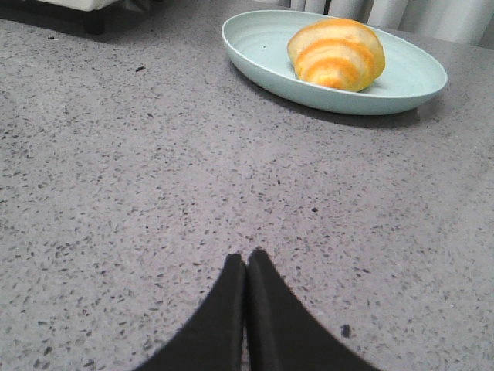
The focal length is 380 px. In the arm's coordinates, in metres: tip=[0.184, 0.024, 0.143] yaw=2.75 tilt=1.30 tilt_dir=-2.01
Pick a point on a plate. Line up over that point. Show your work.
Plate: pixel (255, 46)
Spot straight below the gripper: (240, 346)
Gap right in the image ≈ 0.015 m
Gap up in the image ≈ 0.302 m
Image right, in the arm's axes = (cos(yaw), sin(yaw)) = (cos(2.75), sin(2.75)) = (-0.924, 0.382)
Image up, in the arm's axes = (-sin(yaw), cos(yaw)) = (-0.382, -0.924)
Move = gap right × image right + gap up × image up = 0.015 × (-0.924, 0.382) + 0.302 × (-0.382, -0.924) = (-0.129, -0.273) m
New position = tip + move = (0.184, 0.024) + (-0.129, -0.273) = (0.055, -0.249) m
Length of the move = √((-0.129)² + (-0.273)²) = 0.302 m
Lined up already (within 0.02 m)? 0.302 ≥ 0.02, so no
